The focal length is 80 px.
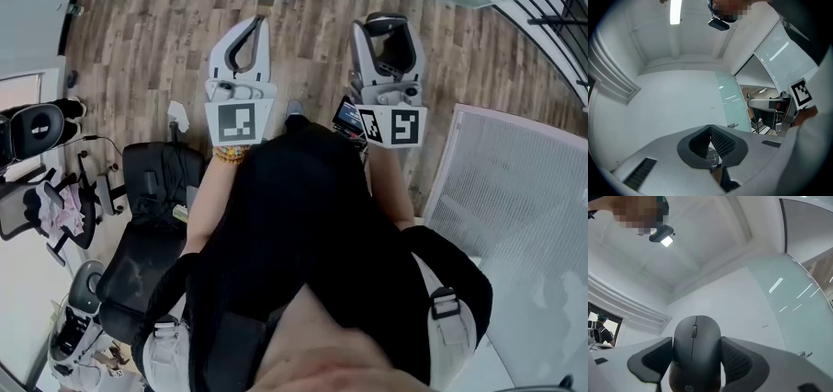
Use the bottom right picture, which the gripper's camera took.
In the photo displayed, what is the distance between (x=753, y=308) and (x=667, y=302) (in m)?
2.222

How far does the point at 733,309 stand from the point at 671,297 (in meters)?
1.955

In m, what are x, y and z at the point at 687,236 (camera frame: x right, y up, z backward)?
(-0.487, 1.349, -1.610)

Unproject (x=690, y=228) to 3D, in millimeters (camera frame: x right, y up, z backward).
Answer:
(-386, 1463, -1503)

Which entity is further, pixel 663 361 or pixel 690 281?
pixel 690 281

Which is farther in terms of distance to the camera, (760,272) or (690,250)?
(690,250)

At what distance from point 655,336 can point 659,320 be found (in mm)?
428

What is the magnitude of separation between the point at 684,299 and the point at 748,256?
171.7 cm

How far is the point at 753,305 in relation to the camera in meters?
1.079

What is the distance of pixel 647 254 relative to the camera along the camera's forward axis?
1548 mm

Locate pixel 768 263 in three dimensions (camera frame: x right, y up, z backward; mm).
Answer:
(989, 518, -1242)

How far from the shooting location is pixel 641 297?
1525 mm

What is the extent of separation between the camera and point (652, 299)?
1.810 metres

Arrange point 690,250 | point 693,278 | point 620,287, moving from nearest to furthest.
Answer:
point 620,287 → point 690,250 → point 693,278

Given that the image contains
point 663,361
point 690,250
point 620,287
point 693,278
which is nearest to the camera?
point 663,361

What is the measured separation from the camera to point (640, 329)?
4.322 ft

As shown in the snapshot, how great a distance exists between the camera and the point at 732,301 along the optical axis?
4.127 feet

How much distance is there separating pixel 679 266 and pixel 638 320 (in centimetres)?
175.1

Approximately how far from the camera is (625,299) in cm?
99.6

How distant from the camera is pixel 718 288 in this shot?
4.924ft

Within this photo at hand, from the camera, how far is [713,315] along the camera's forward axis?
1290 mm

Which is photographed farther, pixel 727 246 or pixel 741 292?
pixel 727 246

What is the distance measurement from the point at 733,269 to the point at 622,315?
260.8cm
